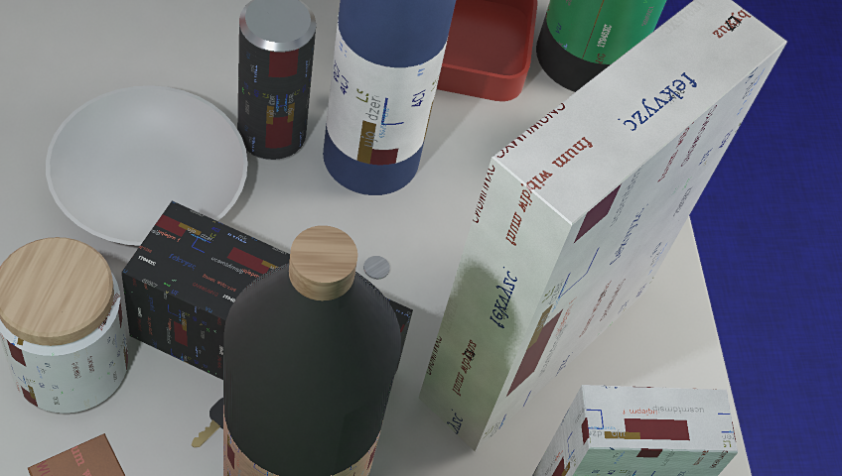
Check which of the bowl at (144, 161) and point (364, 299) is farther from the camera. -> the bowl at (144, 161)
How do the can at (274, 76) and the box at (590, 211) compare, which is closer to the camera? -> the box
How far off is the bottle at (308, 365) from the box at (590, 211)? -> 16.1 cm
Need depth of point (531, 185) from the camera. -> 62.1 cm
